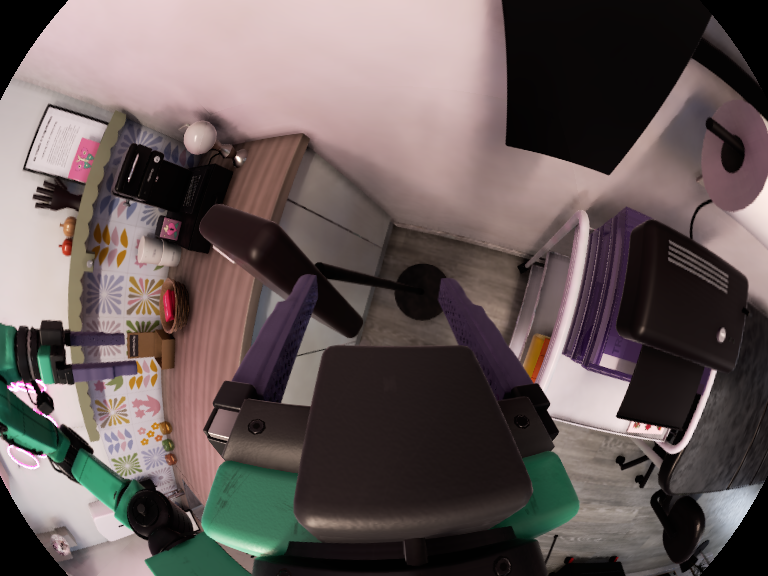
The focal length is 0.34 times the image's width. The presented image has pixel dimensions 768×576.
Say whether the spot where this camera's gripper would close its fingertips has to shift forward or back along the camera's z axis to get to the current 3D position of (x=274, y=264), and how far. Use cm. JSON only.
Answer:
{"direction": "forward", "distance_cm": 11.5}

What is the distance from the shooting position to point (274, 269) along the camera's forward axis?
288 mm

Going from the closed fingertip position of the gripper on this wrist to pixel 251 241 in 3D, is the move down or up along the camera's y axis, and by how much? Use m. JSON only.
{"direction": "up", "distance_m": 0.052}

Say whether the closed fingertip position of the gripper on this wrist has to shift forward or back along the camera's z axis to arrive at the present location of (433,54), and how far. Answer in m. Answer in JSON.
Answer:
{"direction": "forward", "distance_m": 0.065}

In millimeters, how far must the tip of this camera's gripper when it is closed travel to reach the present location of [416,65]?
329

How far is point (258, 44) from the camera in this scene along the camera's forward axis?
238 millimetres

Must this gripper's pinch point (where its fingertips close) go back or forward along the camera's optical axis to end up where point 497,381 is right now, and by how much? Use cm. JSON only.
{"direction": "back", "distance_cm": 8.5}

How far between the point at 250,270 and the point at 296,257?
9.2 centimetres

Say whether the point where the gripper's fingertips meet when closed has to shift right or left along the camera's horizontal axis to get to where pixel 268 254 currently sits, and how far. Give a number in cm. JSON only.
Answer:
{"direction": "left", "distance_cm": 12.7}

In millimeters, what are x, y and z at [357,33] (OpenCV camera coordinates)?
(-35, -333, 218)

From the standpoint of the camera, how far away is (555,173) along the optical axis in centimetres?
40.4

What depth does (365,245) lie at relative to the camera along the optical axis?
43.85 inches

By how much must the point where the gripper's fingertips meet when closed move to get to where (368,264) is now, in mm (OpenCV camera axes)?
(-69, -109, 1023)

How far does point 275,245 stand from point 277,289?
11.8 centimetres

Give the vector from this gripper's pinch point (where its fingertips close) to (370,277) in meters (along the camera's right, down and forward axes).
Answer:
(-0.034, -0.029, 0.542)

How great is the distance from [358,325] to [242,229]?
0.347m

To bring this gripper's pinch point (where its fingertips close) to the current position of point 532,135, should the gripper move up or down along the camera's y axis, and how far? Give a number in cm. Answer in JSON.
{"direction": "up", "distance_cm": 10.6}

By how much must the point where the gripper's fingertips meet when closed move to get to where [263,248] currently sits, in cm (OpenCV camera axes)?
(-13.1, -4.4, 9.4)

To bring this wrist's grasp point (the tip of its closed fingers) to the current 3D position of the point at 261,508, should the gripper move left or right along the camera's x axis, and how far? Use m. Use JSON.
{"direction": "left", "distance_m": 0.020}

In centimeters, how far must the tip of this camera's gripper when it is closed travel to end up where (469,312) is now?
6.5
